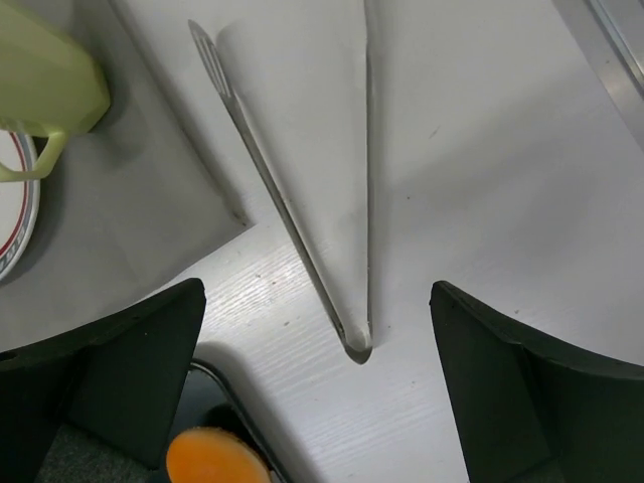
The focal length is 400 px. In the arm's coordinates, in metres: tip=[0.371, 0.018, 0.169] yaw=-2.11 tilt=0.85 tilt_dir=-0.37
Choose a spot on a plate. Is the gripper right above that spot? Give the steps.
Plate: at (18, 196)
Spot straight below the gripper: (361, 256)
Gap right in the picture ~ -0.284 m
Gap up in the picture ~ 0.046 m
Picture right, in the arm's axes = (cos(yaw), sin(yaw)) = (cos(-2.11), sin(-2.11)) = (-0.513, -0.858)
Picture up, in the arm's axes = (-sin(yaw), cos(yaw)) = (0.858, -0.513)
Move = gap right * picture right + gap up * picture up = -0.284 * (-0.513, -0.858) + 0.046 * (0.858, -0.513) = (0.185, 0.220) m
New position = tip + move = (0.371, 0.018) + (0.185, 0.220) = (0.556, 0.238) m
Length of the move = sqrt(0.185**2 + 0.220**2) = 0.287 m
Lined up (within 0.02 m)? 0.287 >= 0.02, so no
